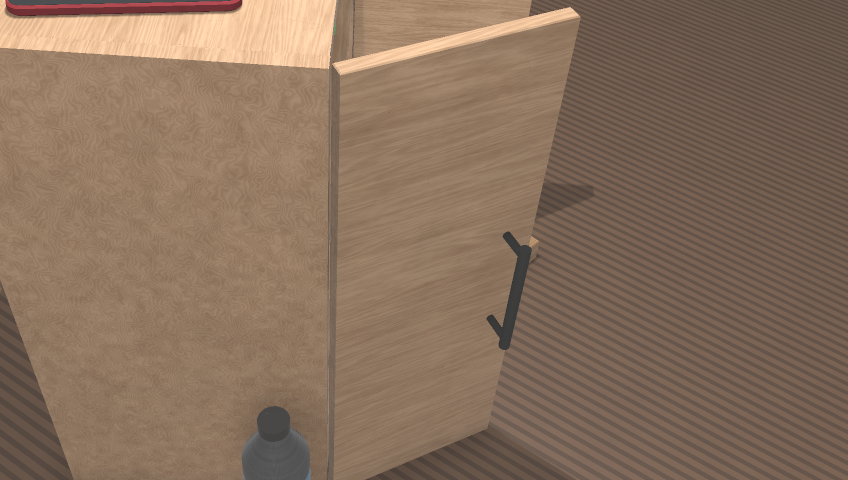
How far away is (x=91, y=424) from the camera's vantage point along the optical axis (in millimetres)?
947

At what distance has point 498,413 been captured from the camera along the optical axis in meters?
1.127

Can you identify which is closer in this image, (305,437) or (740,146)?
(305,437)

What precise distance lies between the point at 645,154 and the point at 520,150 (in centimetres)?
75.1

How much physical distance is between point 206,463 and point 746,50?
1.217m

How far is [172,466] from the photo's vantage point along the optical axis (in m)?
1.005

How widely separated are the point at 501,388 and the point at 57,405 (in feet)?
1.659

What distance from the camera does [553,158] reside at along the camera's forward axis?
1.458 m

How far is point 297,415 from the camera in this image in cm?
93.5

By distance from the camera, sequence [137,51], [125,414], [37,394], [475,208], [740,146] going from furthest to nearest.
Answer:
[740,146], [37,394], [125,414], [475,208], [137,51]

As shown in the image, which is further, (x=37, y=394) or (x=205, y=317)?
(x=37, y=394)

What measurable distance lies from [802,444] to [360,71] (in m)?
0.781

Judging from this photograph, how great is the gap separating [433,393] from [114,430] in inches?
12.78

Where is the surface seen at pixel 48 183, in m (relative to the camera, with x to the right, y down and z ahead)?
(-0.281, -0.042, 0.712)

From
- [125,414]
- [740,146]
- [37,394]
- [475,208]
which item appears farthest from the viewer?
[740,146]

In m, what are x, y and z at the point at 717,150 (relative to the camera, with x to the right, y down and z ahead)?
(0.464, -0.141, 1.502)

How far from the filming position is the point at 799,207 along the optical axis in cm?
142.3

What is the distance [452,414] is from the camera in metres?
1.043

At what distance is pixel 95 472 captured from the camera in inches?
39.93

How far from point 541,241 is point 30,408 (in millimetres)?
689

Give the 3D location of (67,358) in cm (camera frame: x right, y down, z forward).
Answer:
(-32.6, 10.8, 86.9)

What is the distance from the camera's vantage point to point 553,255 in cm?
131.5
